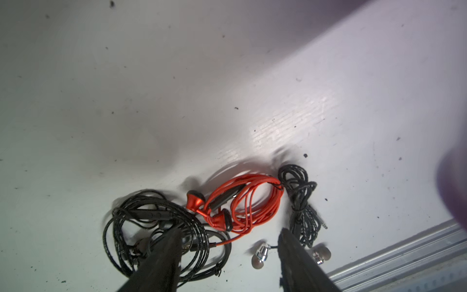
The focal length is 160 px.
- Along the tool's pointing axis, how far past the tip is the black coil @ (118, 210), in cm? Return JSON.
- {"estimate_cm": 3.1}
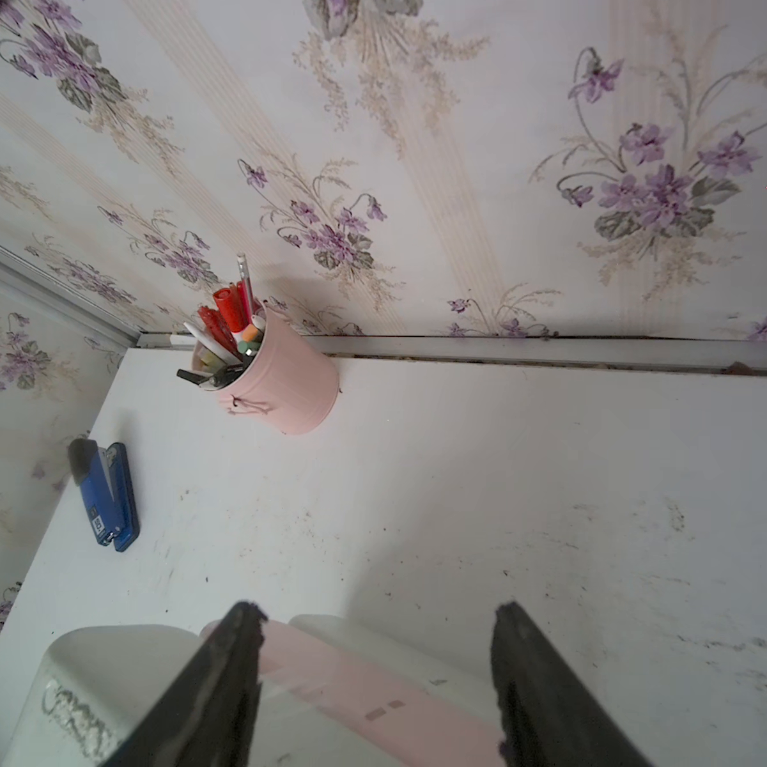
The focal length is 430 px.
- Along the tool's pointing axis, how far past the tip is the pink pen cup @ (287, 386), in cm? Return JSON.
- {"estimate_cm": 29.4}
